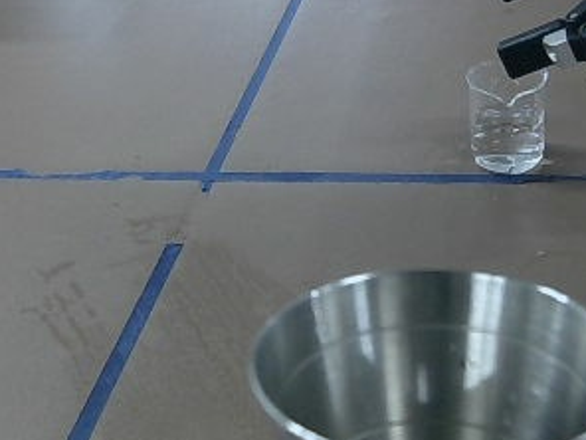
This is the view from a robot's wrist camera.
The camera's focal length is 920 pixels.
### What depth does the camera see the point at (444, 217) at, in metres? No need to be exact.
The camera is 0.54 m from the point at (444, 217).

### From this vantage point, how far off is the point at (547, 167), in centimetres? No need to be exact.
Somewhere near 57 cm.

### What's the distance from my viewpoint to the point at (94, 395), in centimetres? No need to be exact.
I'd say 46 cm.

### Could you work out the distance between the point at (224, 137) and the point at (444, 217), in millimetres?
About 183 mm apart.

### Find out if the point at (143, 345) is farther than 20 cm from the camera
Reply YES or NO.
YES

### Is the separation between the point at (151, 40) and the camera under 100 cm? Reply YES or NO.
YES

